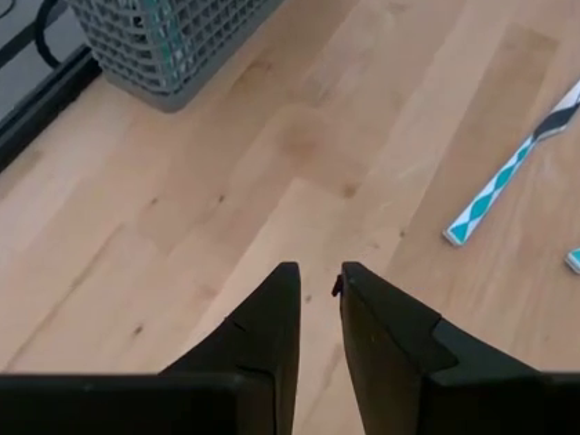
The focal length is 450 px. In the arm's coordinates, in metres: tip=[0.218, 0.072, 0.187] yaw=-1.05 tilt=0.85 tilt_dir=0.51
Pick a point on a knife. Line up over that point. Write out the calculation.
Knife: at (557, 122)
Going straight down, the gripper lands at: (298, 389)
Offset right in the picture ≈ 0.220 m
Offset up in the picture ≈ 0.206 m
Picture right, in the arm's axes = (cos(yaw), sin(yaw)) = (cos(-1.05), sin(-1.05)) = (0.498, -0.867)
Picture up, in the arm's axes = (-sin(yaw), cos(yaw)) = (0.867, 0.498)
Move = offset right * picture right + offset up * picture up = 0.220 * (0.498, -0.867) + 0.206 * (0.867, 0.498) = (0.288, -0.088) m
Target = tip + move = (0.218, 0.072) + (0.288, -0.088) = (0.506, -0.016) m
Distance to move = sqrt(0.288^2 + (-0.088)^2) = 0.301 m
Lined up to begin with (within 0.02 m)? 0.301 >= 0.02, so no
